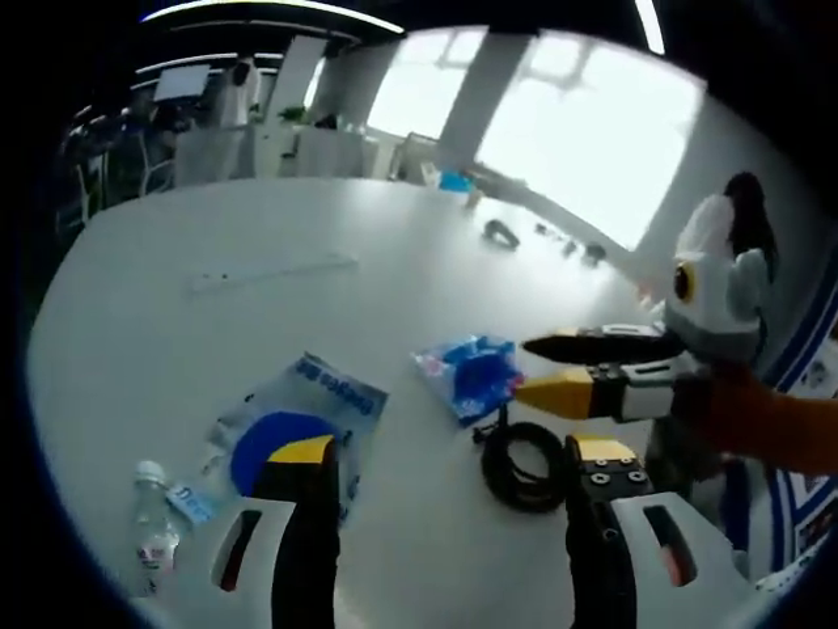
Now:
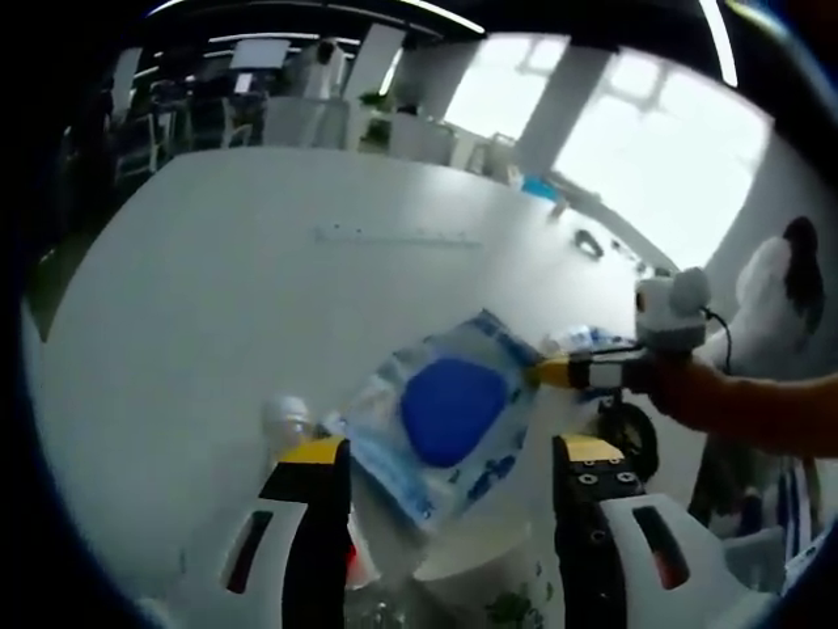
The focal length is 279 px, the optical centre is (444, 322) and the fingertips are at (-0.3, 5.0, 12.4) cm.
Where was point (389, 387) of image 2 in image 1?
[221, 452]
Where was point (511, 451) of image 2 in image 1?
[343, 501]
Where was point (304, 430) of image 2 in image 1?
[160, 491]
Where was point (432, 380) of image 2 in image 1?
[258, 438]
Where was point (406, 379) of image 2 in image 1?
[235, 441]
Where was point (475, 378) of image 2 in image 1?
[301, 427]
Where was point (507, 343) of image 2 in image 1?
[332, 384]
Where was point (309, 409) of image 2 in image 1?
[164, 473]
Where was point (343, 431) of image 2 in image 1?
[185, 500]
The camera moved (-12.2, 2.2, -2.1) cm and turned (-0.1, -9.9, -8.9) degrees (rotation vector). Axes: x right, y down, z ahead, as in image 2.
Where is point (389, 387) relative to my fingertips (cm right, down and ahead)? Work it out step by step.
Match in image 1: (221, 452)
Lens distortion: too large to triangulate
Depth by eye ≈ 21.4 cm
Right of the camera ≈ -4.4 cm
Down from the camera ≈ 5.1 cm
Offset = (right, down, depth) - fingertips = (-4.4, 5.1, 21.4) - (-0.3, 5.0, 12.4) = (-4.1, 0.1, 9.0) cm
Between the fingers? no
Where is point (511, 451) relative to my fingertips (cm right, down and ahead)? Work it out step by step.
Match in image 1: (343, 501)
Lens distortion: too large to triangulate
Depth by eye ≈ 21.2 cm
Right of the camera ≈ 5.6 cm
Down from the camera ≈ 10.8 cm
Offset = (right, down, depth) - fingertips = (5.6, 10.8, 21.2) - (-0.3, 5.0, 12.4) = (5.9, 5.8, 8.8) cm
Between the fingers? no
